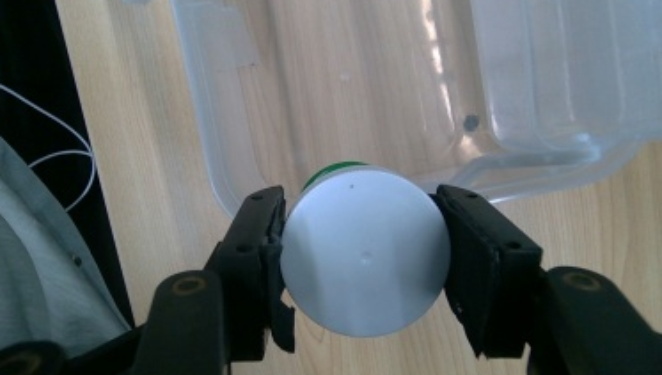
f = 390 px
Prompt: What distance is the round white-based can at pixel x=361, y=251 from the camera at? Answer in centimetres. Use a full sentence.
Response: The camera is separated from the round white-based can at pixel x=361, y=251 by 8.4 cm.

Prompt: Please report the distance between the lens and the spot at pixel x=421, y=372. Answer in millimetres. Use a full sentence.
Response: The spot at pixel x=421, y=372 sits 276 mm from the camera.

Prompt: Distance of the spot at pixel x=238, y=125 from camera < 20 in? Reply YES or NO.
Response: YES.

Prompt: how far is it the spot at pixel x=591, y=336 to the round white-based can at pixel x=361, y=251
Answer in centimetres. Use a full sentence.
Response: From the spot at pixel x=591, y=336 to the round white-based can at pixel x=361, y=251 it is 4.3 cm.

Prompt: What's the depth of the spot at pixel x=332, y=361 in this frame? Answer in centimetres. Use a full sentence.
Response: In camera coordinates, the spot at pixel x=332, y=361 has a depth of 27.0 cm.

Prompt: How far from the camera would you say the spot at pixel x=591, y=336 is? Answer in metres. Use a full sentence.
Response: Seen from the camera, the spot at pixel x=591, y=336 lies at a depth of 0.053 m.

